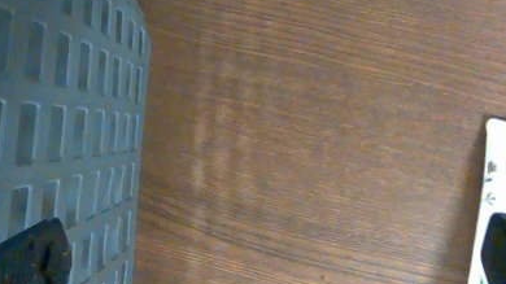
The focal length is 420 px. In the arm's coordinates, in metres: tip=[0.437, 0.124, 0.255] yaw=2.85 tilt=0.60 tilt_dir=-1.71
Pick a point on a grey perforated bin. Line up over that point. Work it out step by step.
Grey perforated bin: pixel (8, 122)
Going straight down, the gripper lands at: (311, 173)
Gap right in the picture ≈ -0.115 m
Gap up in the picture ≈ 0.030 m
Picture right, in the arm's axes = (cos(yaw), sin(yaw)) = (cos(2.85), sin(2.85)) = (-0.958, 0.287)
Picture up, in the arm's axes = (-sin(yaw), cos(yaw)) = (-0.287, -0.958)
Move = gap right × picture right + gap up × picture up = -0.115 × (-0.958, 0.287) + 0.030 × (-0.287, -0.958) = (0.102, -0.062) m
Goal = tip + move = (0.437, 0.124) + (0.102, -0.062) = (0.539, 0.062) m
Length of the move = √(0.102² + (-0.062)²) = 0.119 m
Lined up before moving (within 0.02 m)? 0.119 ≥ 0.02, so no
